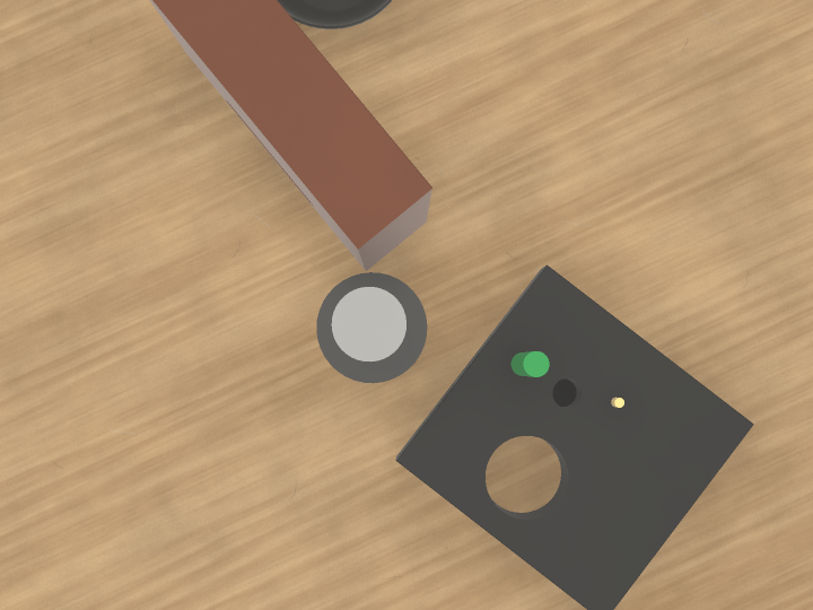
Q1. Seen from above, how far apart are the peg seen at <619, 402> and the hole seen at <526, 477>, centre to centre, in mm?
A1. 59

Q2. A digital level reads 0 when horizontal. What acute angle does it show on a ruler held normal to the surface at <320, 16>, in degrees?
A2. 44

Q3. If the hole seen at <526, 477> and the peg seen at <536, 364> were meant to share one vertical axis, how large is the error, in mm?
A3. 57

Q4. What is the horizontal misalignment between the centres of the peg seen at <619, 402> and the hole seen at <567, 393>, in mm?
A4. 25

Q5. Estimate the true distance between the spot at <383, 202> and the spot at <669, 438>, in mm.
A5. 200

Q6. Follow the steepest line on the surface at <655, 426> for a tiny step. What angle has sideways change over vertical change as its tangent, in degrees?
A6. 90

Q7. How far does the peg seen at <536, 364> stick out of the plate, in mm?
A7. 61

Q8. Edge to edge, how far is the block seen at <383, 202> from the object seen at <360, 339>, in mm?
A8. 9

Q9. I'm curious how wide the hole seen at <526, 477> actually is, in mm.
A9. 42

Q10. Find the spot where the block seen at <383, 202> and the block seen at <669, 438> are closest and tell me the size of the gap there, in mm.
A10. 63

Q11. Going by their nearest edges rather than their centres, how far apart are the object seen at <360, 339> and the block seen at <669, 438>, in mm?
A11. 23

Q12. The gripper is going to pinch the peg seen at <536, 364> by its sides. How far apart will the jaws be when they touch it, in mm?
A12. 12

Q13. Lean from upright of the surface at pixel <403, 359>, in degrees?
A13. 20

